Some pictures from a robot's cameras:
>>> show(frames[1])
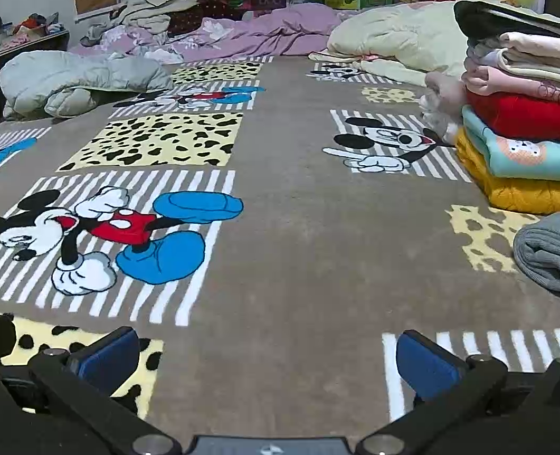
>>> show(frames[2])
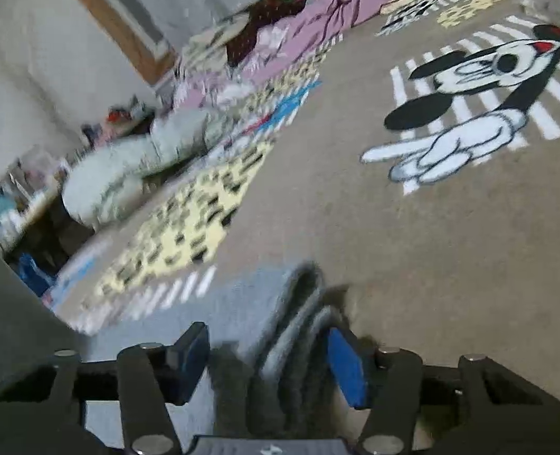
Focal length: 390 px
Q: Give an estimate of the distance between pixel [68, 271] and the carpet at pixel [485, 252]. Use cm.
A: Close to 95.5cm.
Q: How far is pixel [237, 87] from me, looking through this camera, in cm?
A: Approximately 121.2cm.
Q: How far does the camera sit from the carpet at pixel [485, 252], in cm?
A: It's about 15.0cm away.
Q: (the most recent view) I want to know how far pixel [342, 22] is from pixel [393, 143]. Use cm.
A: About 92.0cm.
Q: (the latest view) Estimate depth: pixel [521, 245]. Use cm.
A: About 13.9cm from the camera.
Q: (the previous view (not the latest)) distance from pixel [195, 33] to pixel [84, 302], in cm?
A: Somewhere around 132.1cm.
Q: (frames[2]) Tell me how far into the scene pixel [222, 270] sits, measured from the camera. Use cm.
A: I'd estimate 29.9cm.
